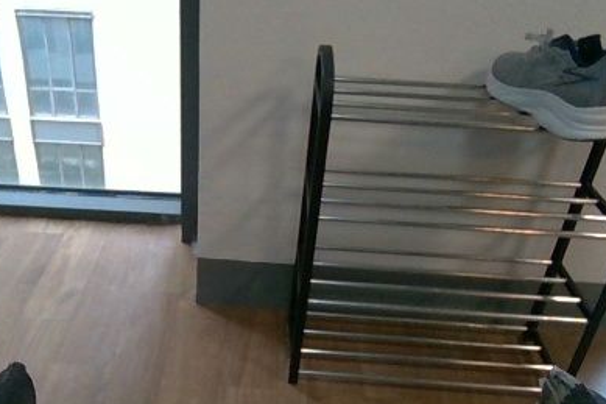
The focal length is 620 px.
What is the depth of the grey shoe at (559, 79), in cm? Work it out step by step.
Actual size: about 10.7 cm
Endpoints: (546, 127), (571, 37)
Apparent size = sqrt((571 - 546)^2 + (127 - 37)^2) = 93 px
Distance = focal length * actual size / apparent size = 620 * 10.7 / 93 = 71.3 cm
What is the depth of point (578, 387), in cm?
8.9
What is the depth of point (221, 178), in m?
1.09
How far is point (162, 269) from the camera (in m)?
1.28
